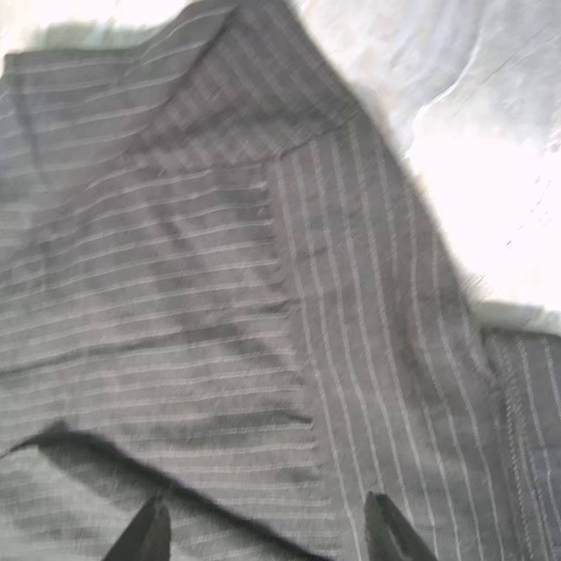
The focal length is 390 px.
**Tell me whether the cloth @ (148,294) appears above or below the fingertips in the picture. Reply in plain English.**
The cloth @ (148,294) appears above the fingertips in the picture.

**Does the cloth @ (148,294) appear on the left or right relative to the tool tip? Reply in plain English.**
Confirmed: left.

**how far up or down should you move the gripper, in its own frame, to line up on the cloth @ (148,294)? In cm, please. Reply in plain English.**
It's 3.3 cm down.

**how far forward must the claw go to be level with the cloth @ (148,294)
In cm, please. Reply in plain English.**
Estimated 17.9 cm.

